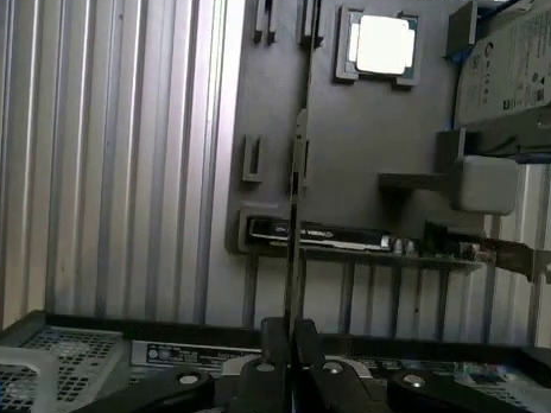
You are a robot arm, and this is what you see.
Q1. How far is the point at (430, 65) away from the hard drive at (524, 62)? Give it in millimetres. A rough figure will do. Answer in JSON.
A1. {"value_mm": 90}

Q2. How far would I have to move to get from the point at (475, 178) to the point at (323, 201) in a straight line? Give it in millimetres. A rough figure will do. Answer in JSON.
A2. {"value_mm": 146}

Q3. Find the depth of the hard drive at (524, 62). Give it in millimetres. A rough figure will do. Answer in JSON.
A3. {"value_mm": 292}

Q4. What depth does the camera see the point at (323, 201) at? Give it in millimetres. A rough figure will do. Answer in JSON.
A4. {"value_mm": 370}

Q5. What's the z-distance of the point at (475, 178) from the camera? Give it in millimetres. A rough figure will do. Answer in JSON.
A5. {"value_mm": 238}

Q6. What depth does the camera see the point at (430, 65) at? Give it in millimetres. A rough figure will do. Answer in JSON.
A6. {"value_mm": 373}

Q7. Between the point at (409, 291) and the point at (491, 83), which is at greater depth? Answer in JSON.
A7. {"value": "point at (409, 291)"}

